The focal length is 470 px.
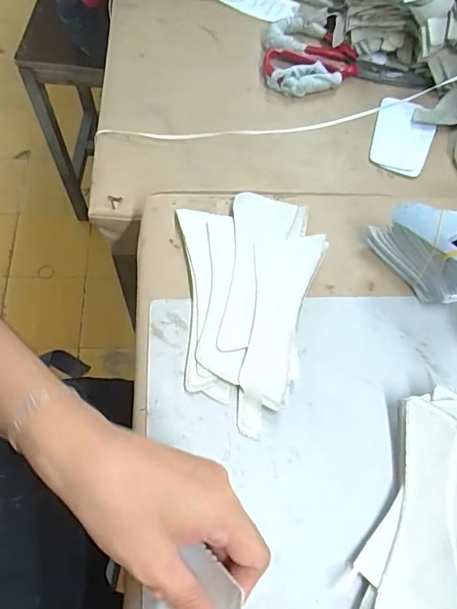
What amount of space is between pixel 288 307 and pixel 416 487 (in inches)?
6.53

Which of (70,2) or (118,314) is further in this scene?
(118,314)

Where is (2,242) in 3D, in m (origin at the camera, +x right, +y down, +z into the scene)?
(-0.630, -0.172, 1.309)

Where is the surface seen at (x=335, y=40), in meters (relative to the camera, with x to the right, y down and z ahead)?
(0.131, -0.325, 0.578)

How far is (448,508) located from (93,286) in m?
1.07

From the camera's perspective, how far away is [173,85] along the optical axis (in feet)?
1.81

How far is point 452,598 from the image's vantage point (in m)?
0.30

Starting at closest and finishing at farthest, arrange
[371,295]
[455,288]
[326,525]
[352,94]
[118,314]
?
1. [326,525]
2. [455,288]
3. [371,295]
4. [352,94]
5. [118,314]

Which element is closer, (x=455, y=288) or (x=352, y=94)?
(x=455, y=288)

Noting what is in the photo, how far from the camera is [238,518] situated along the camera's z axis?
0.24 meters

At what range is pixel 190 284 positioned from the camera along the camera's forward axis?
409 millimetres

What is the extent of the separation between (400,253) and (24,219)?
117.7 centimetres

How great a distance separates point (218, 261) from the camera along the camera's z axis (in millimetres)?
407

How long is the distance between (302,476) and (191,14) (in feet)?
1.84

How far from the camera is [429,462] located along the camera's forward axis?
344 mm

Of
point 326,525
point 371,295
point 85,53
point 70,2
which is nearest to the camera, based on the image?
point 326,525

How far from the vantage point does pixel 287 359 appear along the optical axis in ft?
1.24

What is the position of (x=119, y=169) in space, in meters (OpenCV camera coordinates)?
(-0.116, -0.144, 0.502)

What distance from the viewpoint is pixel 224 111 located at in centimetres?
55.0

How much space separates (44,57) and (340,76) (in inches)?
23.73

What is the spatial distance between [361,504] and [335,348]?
122 mm

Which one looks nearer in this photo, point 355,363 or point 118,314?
point 355,363

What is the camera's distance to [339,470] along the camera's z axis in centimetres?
35.6
